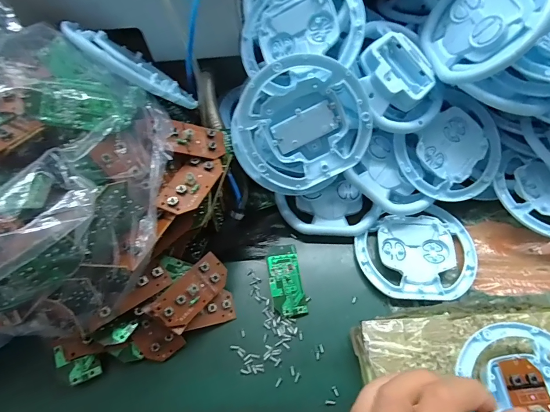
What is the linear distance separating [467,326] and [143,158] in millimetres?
273

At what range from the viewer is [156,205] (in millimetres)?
251

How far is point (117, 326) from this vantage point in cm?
27.3

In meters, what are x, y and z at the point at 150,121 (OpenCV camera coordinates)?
(-0.091, -0.062, 0.264)

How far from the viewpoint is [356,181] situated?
1.031ft

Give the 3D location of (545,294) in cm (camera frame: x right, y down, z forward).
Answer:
(23.6, 7.7, 29.4)

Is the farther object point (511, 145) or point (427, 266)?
point (511, 145)

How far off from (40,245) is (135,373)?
0.437ft

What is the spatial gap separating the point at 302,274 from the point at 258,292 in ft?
0.14

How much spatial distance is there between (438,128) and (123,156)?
275mm

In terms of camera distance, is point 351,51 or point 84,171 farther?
point 351,51

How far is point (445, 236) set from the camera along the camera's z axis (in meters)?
0.32

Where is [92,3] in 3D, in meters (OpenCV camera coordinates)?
(-0.142, -0.158, 0.284)

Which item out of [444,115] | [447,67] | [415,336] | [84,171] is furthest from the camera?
[444,115]

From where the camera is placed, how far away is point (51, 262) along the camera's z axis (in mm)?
216

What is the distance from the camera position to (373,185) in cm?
31.6

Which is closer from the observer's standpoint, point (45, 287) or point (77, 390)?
point (45, 287)

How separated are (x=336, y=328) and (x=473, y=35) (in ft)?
0.86

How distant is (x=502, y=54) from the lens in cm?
25.7

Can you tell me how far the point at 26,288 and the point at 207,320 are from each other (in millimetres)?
124

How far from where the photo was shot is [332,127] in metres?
0.29

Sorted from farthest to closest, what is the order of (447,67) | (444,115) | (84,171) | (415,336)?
(444,115) → (447,67) → (415,336) → (84,171)

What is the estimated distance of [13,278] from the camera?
8.28 inches
